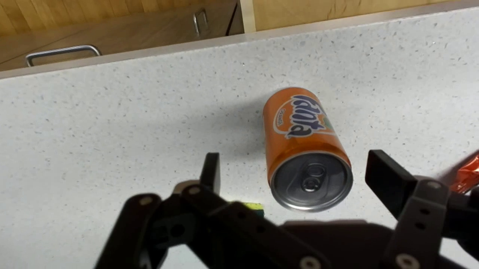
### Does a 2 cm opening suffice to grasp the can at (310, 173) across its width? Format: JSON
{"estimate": false}

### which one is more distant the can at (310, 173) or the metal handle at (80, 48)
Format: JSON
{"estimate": "metal handle"}

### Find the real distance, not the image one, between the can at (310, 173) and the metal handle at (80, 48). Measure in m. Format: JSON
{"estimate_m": 0.343}

